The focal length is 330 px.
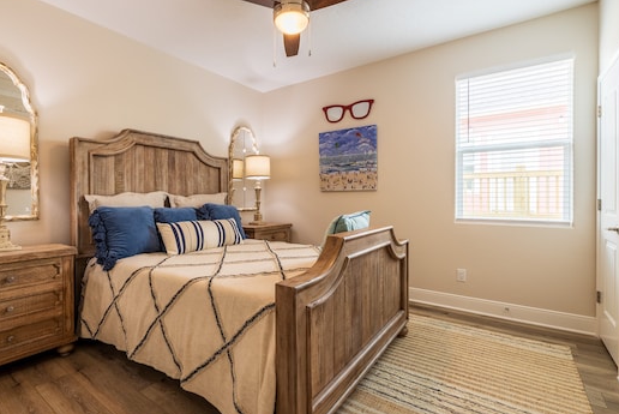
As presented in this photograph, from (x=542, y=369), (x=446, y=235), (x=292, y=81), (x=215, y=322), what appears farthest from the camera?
(x=292, y=81)

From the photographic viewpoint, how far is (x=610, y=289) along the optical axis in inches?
98.9

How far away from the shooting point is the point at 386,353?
244 centimetres

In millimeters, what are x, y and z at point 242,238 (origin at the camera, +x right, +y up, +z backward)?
(-648, -292, -3106)

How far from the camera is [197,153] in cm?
350

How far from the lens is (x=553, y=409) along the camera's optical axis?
1.89 m

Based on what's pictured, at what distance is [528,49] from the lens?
297 cm

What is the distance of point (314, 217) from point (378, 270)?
81.1 inches

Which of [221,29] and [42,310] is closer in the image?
[42,310]

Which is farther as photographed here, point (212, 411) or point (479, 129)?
point (479, 129)

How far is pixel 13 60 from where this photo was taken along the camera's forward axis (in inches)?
86.6

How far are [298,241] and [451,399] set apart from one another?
2.74 m

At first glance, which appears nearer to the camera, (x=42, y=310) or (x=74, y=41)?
(x=42, y=310)

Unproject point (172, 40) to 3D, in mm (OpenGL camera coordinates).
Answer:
(-1352, 1636, -3008)

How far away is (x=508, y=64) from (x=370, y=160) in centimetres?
152

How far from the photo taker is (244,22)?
2.73 m

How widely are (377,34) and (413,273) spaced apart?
2407mm

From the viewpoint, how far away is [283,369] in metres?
1.32

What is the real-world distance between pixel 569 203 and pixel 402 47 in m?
2.04

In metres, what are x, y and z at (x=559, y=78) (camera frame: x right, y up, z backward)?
(2.10, 1.10, -2.92)

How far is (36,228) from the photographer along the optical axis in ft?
7.80

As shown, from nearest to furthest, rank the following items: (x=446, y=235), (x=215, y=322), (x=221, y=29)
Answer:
(x=215, y=322) < (x=221, y=29) < (x=446, y=235)

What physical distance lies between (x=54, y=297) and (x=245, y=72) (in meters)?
3.03
